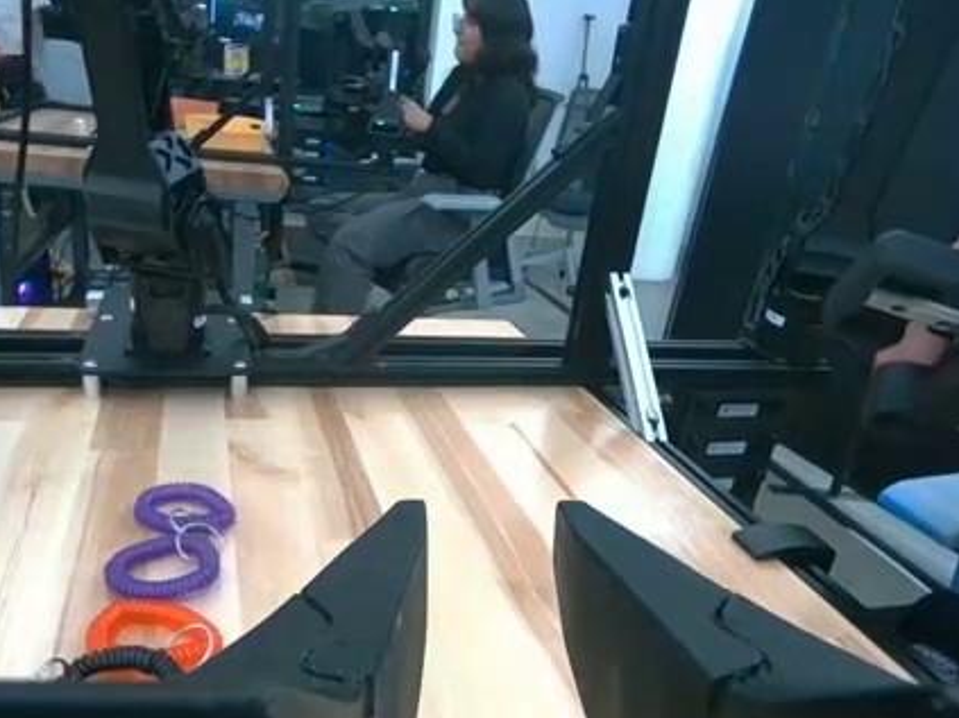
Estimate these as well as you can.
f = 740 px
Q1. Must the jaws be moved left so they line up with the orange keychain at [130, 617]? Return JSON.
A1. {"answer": true}

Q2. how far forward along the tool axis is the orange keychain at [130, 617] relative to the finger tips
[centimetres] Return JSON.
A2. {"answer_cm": 18.7}

